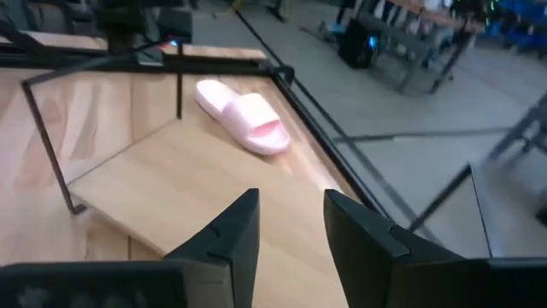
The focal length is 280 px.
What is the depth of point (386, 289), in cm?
6.0
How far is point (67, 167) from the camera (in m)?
0.40
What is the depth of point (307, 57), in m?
3.52
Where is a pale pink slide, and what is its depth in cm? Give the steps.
Location: (244, 112)
Edges: (227, 130), (261, 95)
Size in pixels = sqrt((261 - 227)^2 + (130 - 95)^2) = 49 px
True size ≈ 9.8 cm
Distance from the camera = focal length * true size / size in pixels = 280 * 9.8 / 49 = 56.0 cm
